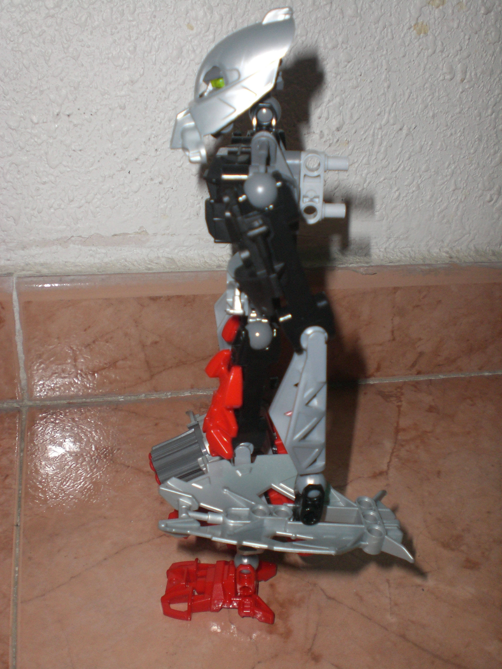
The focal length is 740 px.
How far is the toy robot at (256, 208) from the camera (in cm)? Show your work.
Edge pixels: (227, 36), (311, 554)
True size ≈ 19.2 cm
Size in the image = √((311 - 227)² + (554 - 36)²) = 525 px
Distance from the camera = focal length · true size / size in the image = 740 · 19.2 / 525 = 27.1 cm
